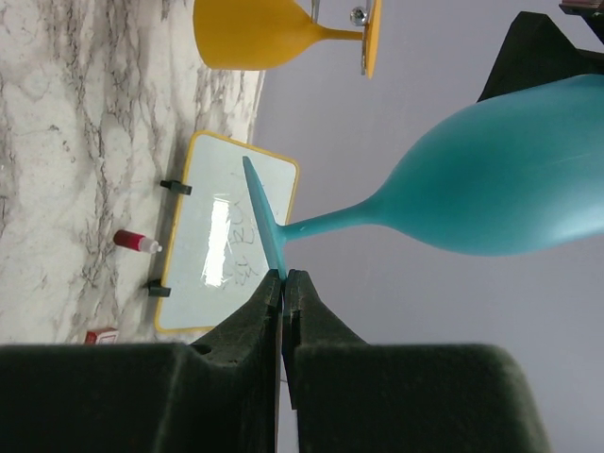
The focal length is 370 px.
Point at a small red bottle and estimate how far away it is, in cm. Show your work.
Location: (128, 240)
Opposite edges: (114, 236), (161, 248)
Size in the image = sqrt((161 - 114)**2 + (248 - 236)**2) = 49 px
Physical size ~ 5.9 cm
Depth = focal length * physical size / size in the image = 370 * 5.9 / 49 = 44.6 cm
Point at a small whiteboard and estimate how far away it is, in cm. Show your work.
Location: (217, 266)
Opposite edges: (205, 328), (247, 145)
Size in the image = sqrt((247 - 205)**2 + (328 - 145)**2) = 188 px
Physical size ~ 29.5 cm
Depth = focal length * physical size / size in the image = 370 * 29.5 / 188 = 58.1 cm
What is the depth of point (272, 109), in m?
0.803
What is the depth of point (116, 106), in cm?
40.4
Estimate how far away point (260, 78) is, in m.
0.777
